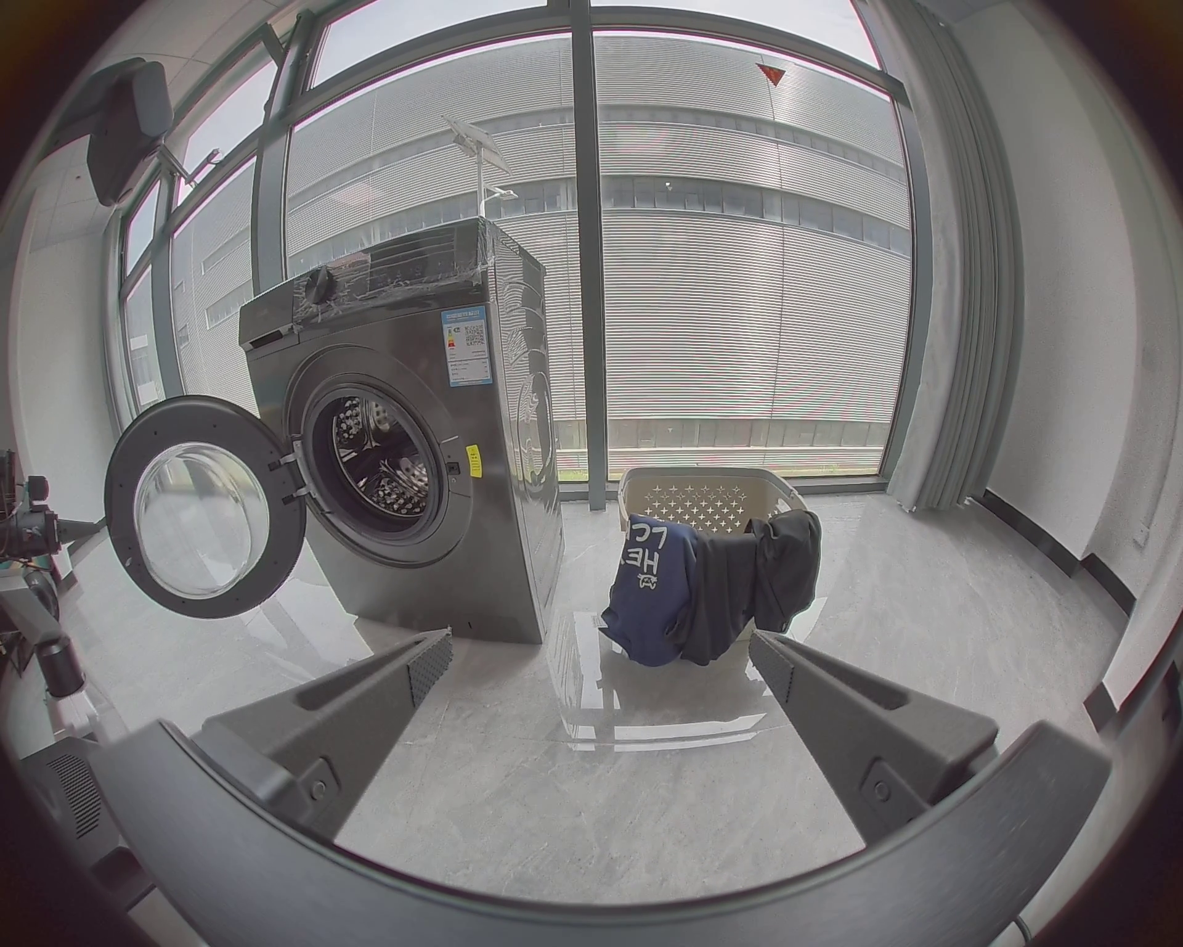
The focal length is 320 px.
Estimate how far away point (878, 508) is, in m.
1.150
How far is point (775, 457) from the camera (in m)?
1.340
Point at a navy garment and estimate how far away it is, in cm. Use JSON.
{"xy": [655, 577], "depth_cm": 53.8}
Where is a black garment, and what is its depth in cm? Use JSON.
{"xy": [761, 573], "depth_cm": 53.2}
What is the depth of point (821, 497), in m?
1.286
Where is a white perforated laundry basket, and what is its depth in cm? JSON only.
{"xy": [704, 498], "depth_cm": 78.7}
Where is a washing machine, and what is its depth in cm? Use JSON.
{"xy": [400, 376], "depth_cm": 44.6}
